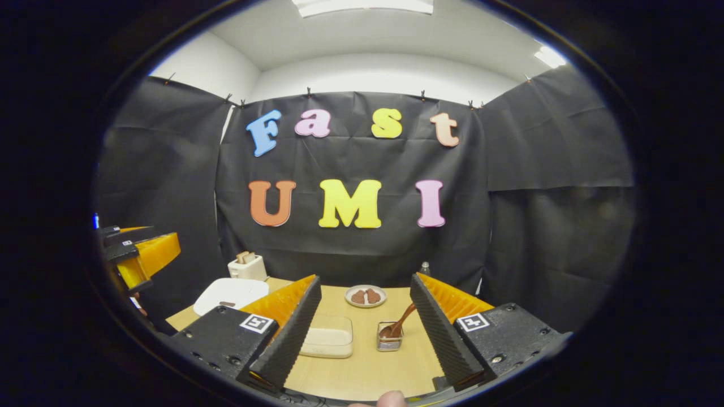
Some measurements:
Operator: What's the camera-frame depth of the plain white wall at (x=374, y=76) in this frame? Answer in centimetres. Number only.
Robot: 117.8
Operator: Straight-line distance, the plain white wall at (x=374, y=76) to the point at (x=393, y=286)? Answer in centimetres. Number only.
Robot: 182.8
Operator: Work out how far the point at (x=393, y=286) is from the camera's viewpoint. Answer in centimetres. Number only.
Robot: 98.3
